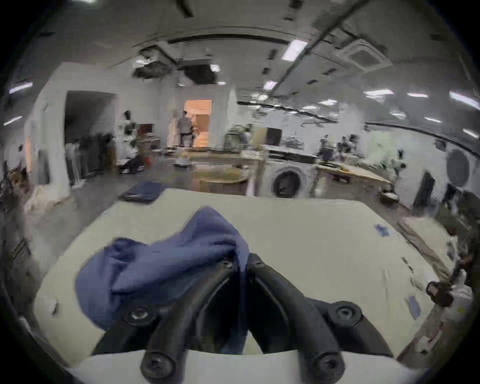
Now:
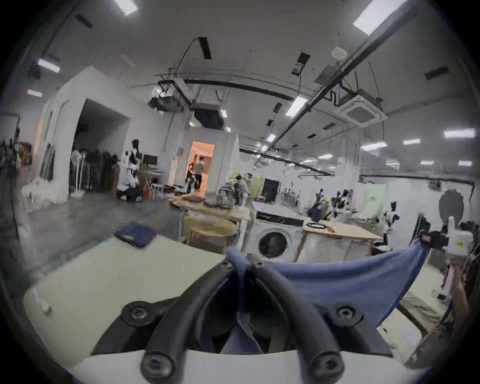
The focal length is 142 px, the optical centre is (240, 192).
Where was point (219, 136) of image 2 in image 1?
[214, 90]
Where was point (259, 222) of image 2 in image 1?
[271, 161]
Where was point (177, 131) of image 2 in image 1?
[169, 94]
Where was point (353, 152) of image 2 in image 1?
[357, 99]
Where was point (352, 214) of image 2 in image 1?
[359, 159]
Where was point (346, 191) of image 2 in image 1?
[352, 136]
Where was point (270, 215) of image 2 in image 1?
[283, 152]
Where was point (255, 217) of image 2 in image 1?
[267, 156]
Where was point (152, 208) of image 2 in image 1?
[156, 173]
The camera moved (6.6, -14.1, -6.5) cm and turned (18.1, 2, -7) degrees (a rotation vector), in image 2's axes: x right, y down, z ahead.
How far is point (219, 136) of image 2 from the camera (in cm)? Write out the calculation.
Same point in image 1: (214, 90)
Lens distortion: too large to triangulate
Estimated depth ≈ 630.4 cm
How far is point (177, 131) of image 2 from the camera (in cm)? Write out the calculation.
Same point in image 1: (169, 94)
Lens distortion: too large to triangulate
Estimated depth ≈ 552.0 cm
